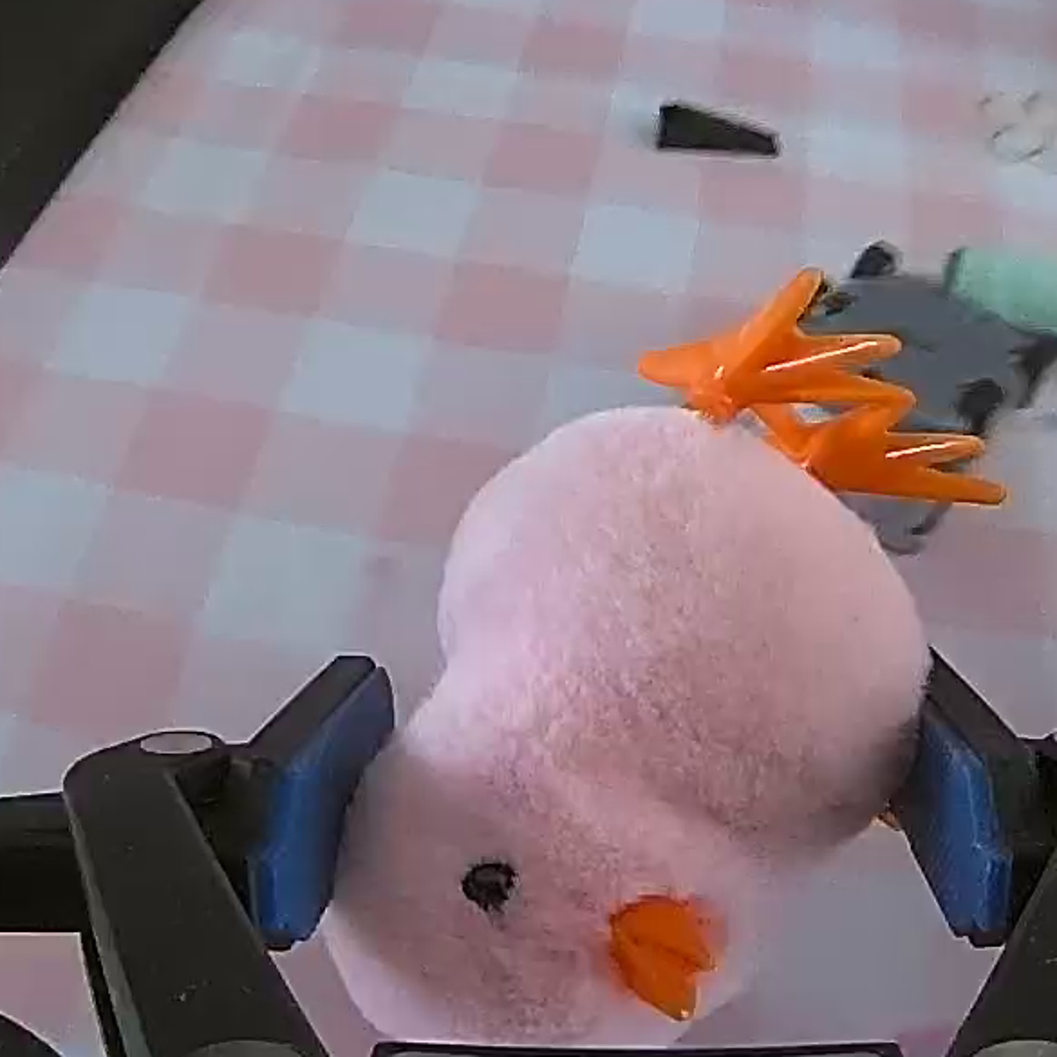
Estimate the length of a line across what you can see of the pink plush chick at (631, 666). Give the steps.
Physical size ≈ 4.7 cm
Edges: (441, 594), (903, 769)
Size in pixels = √((903 - 441)² + (769 - 594)²) = 494 px
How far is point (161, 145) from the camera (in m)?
0.322
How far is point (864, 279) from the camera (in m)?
0.257
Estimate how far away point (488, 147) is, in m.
0.334
